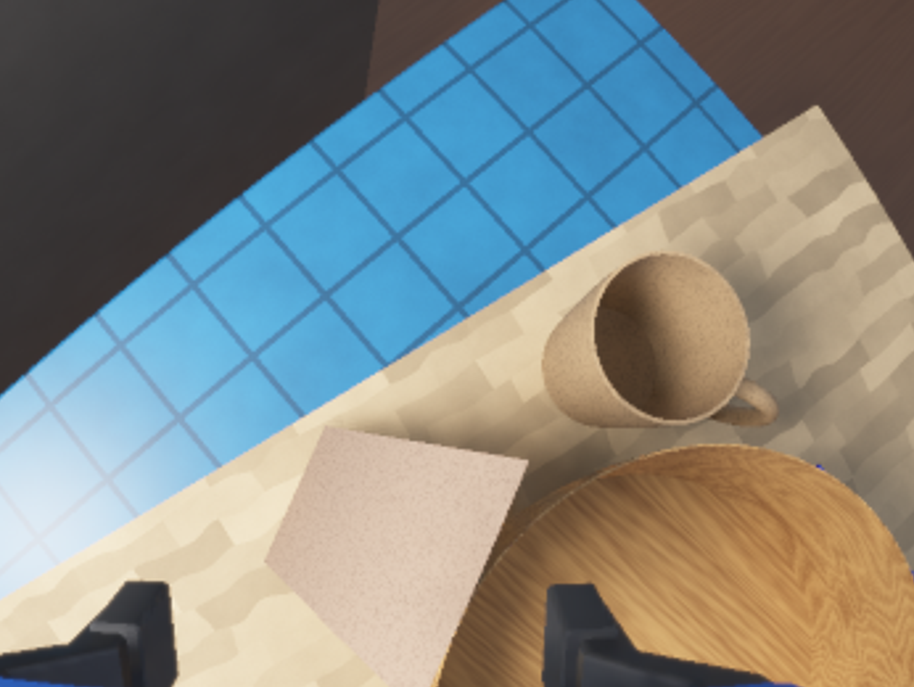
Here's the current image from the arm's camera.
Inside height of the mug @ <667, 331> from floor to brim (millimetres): 95 mm
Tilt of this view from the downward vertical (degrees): 13°
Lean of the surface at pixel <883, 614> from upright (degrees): 5°
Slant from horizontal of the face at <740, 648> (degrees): 0°
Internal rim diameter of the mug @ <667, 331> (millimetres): 72 mm
